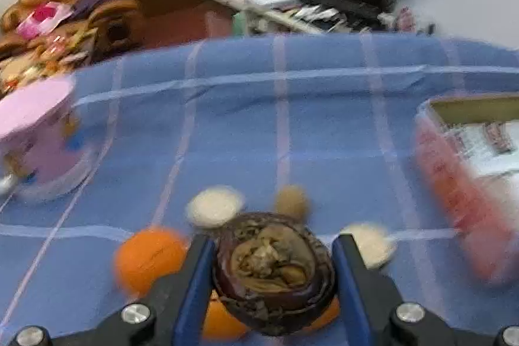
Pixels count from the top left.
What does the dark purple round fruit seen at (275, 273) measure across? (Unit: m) 0.039 m
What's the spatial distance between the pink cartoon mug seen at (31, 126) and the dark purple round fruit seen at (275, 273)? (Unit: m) 0.240 m
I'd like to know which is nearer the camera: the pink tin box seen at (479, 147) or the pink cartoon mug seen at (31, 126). the pink cartoon mug
